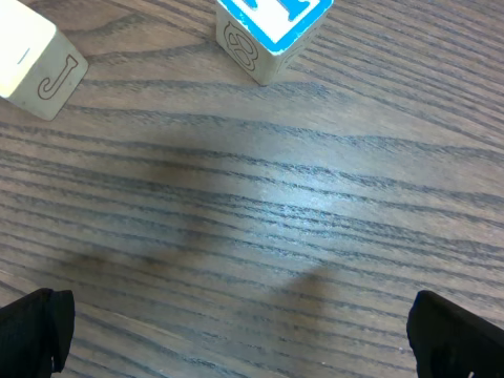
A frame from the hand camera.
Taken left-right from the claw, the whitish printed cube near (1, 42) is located 7.5 cm to the left.
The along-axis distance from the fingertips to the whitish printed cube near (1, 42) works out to 5.3 cm.
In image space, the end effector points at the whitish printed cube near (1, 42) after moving up.
